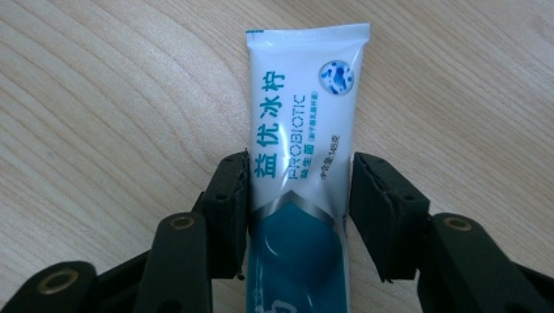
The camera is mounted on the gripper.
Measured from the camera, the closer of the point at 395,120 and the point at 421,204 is the point at 421,204.
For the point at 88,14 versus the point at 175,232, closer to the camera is the point at 175,232.
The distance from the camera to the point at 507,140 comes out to 11.7 cm.
